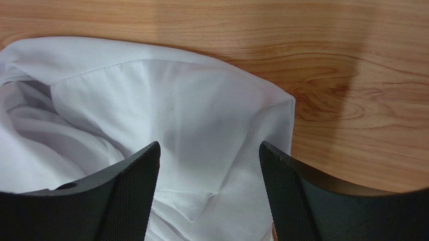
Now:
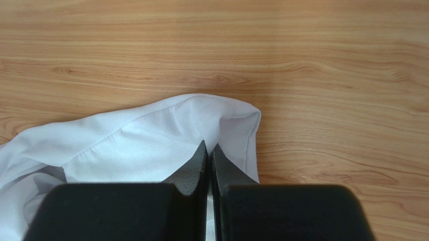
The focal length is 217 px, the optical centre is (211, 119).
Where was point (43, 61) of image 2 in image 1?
out of view
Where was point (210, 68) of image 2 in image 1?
out of view
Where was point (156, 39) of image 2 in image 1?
out of view
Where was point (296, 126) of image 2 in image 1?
[312, 16]
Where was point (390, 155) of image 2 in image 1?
out of view
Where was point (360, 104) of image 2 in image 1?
out of view
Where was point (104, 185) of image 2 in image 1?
on the gripper
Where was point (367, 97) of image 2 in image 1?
out of view
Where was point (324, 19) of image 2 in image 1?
out of view
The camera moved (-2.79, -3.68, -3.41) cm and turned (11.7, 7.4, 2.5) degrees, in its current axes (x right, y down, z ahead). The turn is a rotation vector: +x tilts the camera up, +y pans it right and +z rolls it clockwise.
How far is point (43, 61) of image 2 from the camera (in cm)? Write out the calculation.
Same point in image 1: out of view, so can't triangulate
Depth ≈ 20.9 cm
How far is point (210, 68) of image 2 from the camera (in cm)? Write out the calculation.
Same point in image 1: out of view, so can't triangulate
Depth ≈ 17.1 cm
